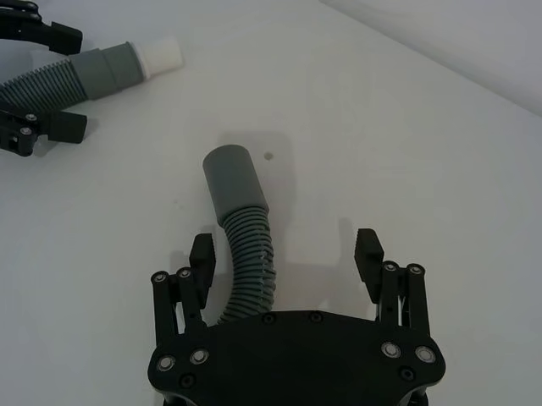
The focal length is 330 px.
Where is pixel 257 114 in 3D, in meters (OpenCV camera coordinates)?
(-0.009, -0.053, 0.200)

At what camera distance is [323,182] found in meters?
0.184

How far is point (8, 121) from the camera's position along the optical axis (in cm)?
15.7

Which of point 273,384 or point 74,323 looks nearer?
point 273,384

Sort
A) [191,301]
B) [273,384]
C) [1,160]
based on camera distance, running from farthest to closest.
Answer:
[1,160]
[191,301]
[273,384]

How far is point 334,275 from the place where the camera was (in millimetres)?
164

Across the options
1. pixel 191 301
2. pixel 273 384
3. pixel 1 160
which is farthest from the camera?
pixel 1 160

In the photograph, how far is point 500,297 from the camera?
0.541ft

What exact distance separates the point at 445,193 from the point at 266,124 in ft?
0.360

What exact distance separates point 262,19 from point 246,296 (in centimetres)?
19.7

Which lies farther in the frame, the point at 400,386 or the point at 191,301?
the point at 191,301

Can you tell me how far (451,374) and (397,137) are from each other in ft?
0.421

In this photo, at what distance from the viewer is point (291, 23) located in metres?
0.239

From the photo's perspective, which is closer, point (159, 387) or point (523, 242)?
point (159, 387)

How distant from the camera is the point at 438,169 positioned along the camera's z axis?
0.635ft

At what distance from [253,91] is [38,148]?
0.125 meters

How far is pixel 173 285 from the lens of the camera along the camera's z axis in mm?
144

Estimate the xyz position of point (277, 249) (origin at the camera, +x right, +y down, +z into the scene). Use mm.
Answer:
(2, 23, 167)

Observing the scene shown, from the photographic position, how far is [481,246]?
0.576ft

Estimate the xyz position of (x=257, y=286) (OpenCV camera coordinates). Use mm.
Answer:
(-7, 37, 148)

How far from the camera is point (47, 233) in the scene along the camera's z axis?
0.162 meters

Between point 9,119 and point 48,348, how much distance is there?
4.24 inches

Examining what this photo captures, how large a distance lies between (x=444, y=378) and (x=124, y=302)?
148mm
